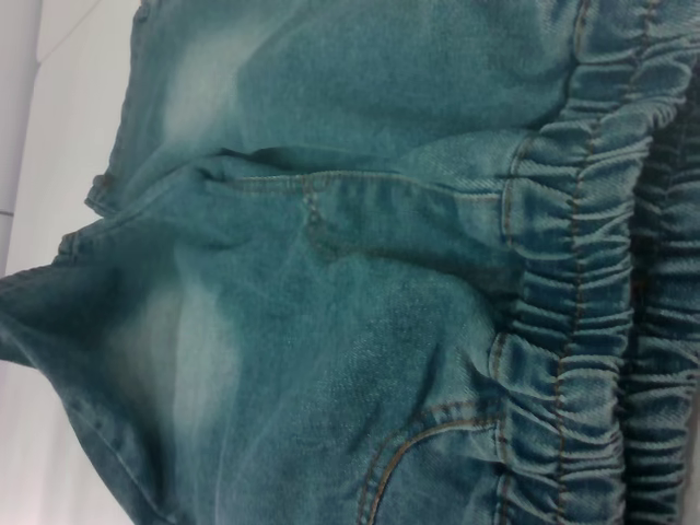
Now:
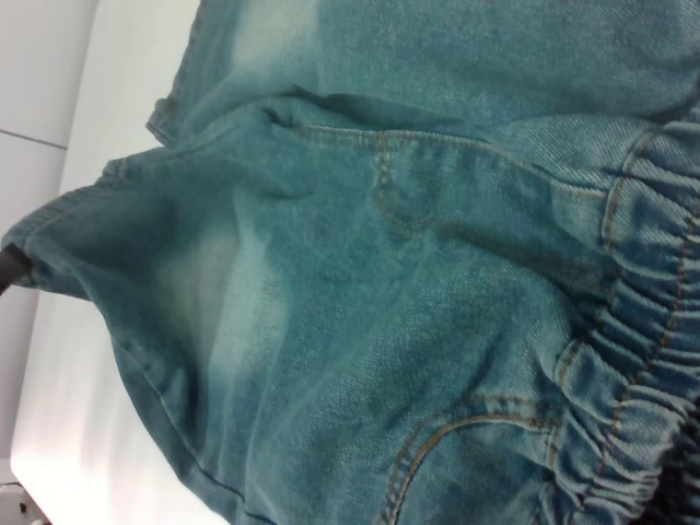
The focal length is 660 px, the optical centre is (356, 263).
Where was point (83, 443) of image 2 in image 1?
[41, 507]
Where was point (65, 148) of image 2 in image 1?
[10, 214]
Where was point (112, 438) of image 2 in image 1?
[68, 499]
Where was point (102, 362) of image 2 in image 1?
[55, 426]
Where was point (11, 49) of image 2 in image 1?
out of view
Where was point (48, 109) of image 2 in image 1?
out of view
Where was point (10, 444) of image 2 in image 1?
out of view
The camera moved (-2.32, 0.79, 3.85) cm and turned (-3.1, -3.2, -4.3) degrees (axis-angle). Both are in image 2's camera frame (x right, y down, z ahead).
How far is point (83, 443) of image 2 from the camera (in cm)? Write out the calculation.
Same point in image 1: (41, 507)
Lens distortion: small
Corrected for the turn = (41, 507) rotated by (3.1, 3.2, 4.3) degrees = (75, 440)
Parallax in x = 75 - 83 = -8 px, too small to triangulate
Depth by eye ≈ 60.6 cm
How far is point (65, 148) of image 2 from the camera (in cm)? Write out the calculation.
Same point in image 1: (10, 214)
Lens distortion: small
Corrected for the turn = (10, 214) rotated by (3.1, 3.2, 4.3) degrees = (59, 156)
Parallax in y = 156 - 148 = 8 px, too small to triangulate
Depth by eye ≈ 89.7 cm
